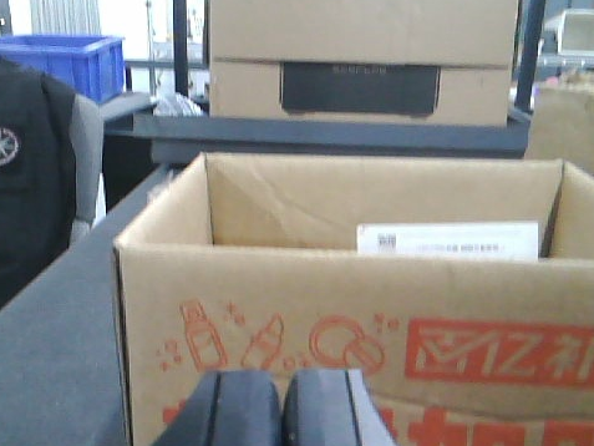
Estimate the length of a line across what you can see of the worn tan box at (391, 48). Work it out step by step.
Physical size ≈ 45.1 cm
Edge pixels: (211, 46), (514, 50)
Apparent size = sqrt((514 - 211)^2 + (50 - 46)^2) = 303 px
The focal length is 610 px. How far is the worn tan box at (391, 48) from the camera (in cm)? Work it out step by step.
Depth = focal length * physical size / apparent size = 610 * 45.1 / 303 = 90.8 cm
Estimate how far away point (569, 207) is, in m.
0.327
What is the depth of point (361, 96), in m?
0.932
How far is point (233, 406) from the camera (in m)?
0.089
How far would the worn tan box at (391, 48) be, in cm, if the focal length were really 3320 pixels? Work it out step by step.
Depth = focal length * physical size / apparent size = 3320 * 45.1 / 303 = 494.2 cm
